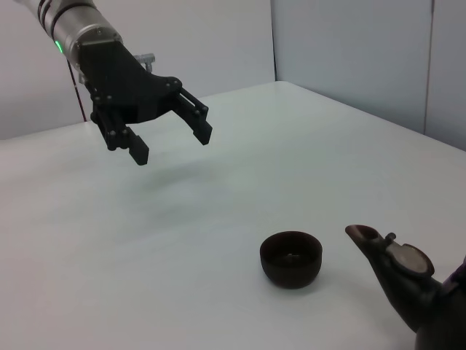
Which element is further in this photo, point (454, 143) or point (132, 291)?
point (454, 143)

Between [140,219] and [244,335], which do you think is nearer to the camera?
[244,335]

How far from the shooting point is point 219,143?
657mm

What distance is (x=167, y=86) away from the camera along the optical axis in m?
0.443

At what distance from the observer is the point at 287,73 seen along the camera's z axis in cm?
90.6

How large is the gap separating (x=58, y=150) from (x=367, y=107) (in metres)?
0.496

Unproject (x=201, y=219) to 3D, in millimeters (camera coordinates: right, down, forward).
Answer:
(-39, 46, 465)

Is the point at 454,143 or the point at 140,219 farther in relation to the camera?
the point at 454,143

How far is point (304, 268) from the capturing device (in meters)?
0.338

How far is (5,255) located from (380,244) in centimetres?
36.2

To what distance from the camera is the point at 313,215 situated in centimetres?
45.2

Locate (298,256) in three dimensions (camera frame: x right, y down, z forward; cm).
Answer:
(5.1, 6.8, 37.4)

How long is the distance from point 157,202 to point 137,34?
0.404 meters

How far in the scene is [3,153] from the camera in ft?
2.324

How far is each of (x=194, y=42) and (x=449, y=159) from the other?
50.8 centimetres

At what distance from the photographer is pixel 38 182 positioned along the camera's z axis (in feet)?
1.949

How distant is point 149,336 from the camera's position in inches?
12.88
